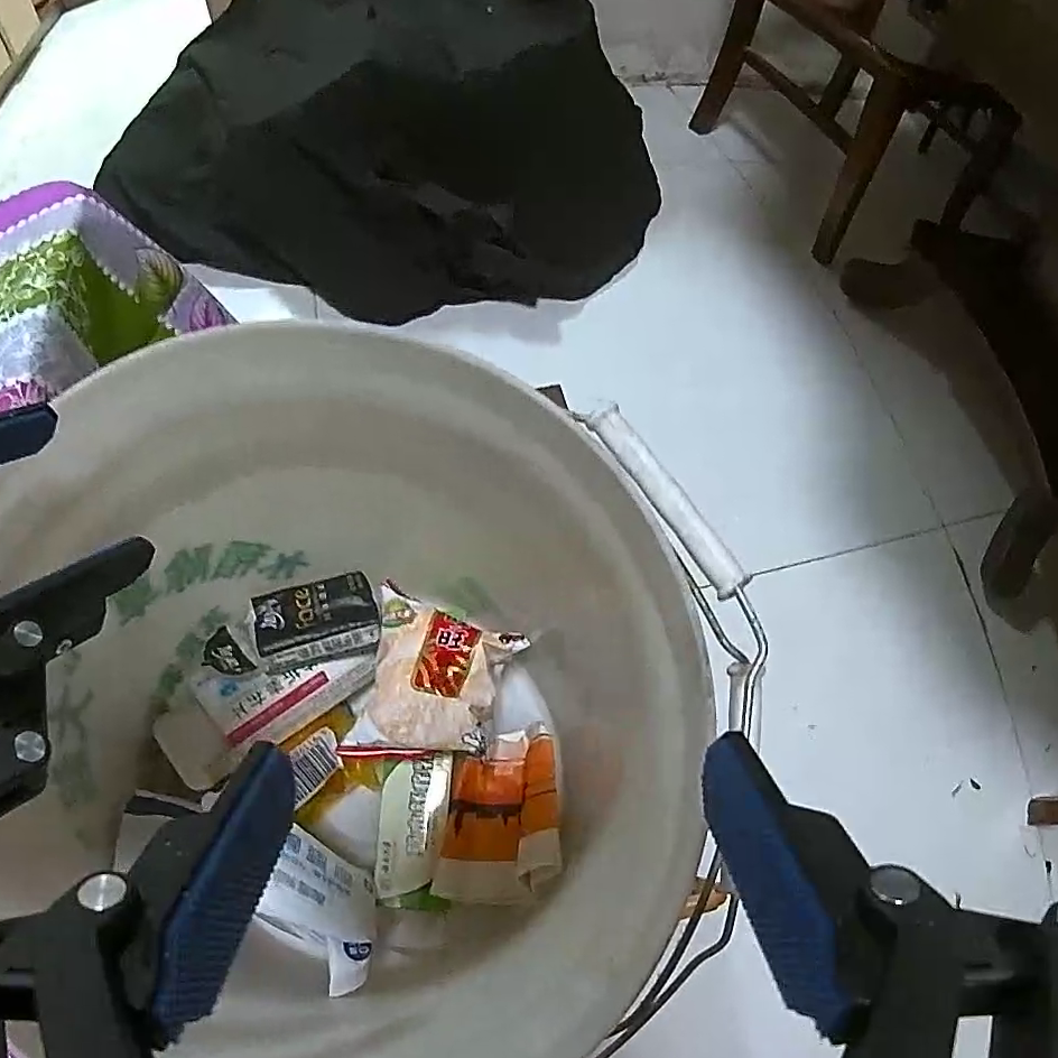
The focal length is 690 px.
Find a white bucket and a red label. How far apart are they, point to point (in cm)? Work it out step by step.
White bucket: pixel (379, 455), depth ~ 24.4 cm
Red label: pixel (447, 647), depth ~ 30.5 cm
Gap across the image ~ 7.8 cm
Depth gap = 30.5 - 24.4 = 6.1 cm
Straight-line distance = sqrt(gap across the image**2 + depth gap**2) = sqrt(7.8**2 + 6.1**2) = 9.9 cm
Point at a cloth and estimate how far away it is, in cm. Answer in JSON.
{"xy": [404, 127], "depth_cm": 76.6}
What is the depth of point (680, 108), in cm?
115.2
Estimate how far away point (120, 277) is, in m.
0.348
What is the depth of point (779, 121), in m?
1.153
